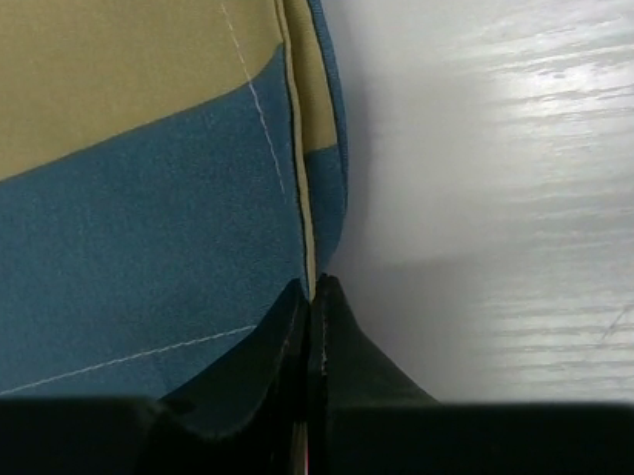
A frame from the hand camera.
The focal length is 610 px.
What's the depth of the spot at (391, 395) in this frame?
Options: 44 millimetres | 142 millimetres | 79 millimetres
79 millimetres
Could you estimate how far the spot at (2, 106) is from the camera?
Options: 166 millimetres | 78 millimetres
166 millimetres
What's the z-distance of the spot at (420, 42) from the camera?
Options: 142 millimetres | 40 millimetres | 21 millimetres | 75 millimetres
142 millimetres
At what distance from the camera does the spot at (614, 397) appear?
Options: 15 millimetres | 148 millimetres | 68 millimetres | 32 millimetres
148 millimetres
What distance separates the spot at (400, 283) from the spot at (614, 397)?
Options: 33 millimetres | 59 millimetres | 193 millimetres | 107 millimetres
59 millimetres
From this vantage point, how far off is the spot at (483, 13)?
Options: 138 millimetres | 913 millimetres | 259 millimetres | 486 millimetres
138 millimetres
